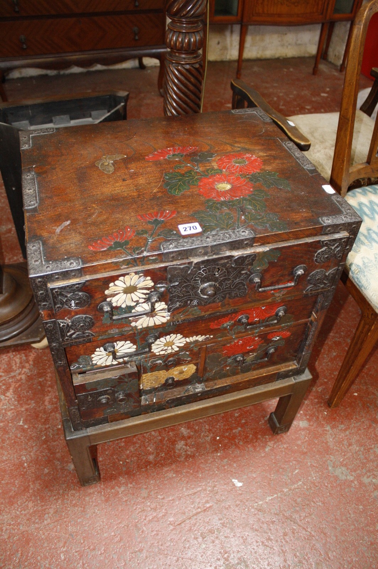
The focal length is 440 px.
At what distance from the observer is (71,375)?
3.21 feet

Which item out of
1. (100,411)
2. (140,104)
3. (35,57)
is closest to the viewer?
(100,411)

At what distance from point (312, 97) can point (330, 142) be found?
163 centimetres

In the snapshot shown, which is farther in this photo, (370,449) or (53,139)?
(370,449)

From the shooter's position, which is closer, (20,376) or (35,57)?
(20,376)

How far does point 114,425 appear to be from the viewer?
113 cm

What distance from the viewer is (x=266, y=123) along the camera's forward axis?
1.26m

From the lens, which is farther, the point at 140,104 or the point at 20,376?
the point at 140,104

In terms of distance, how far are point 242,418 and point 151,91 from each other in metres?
2.41

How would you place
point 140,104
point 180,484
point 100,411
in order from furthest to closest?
point 140,104
point 180,484
point 100,411

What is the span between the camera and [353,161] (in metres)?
1.60

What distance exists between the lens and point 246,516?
1.25m

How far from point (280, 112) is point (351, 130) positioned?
5.80ft

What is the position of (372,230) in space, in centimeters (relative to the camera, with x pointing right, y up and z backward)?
(53, 16, -127)

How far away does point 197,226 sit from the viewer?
90 cm

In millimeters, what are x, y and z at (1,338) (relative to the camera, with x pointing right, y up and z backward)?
(-662, -192, -1568)

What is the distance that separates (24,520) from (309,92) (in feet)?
10.0

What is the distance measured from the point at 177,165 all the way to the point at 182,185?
3.3 inches

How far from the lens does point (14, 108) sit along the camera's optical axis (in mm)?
1551

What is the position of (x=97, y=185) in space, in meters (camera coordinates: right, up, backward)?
(-0.21, 0.22, -1.00)

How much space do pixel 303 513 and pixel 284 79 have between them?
119 inches

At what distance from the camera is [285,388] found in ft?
4.08

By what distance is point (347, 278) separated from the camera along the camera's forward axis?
1.28 metres
